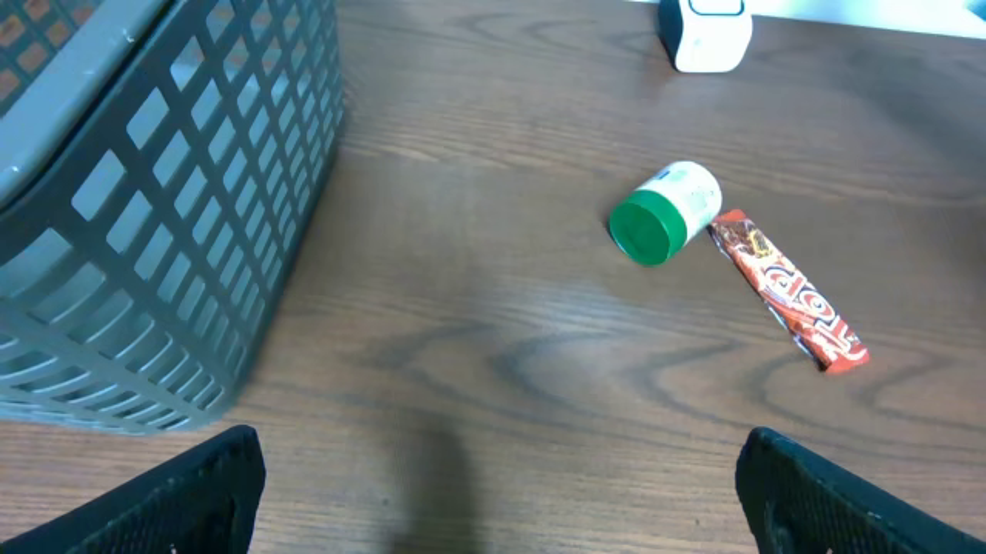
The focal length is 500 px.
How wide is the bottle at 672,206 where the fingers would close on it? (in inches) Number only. 2.4
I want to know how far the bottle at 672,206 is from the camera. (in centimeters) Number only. 42.0
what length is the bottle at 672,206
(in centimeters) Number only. 10.0
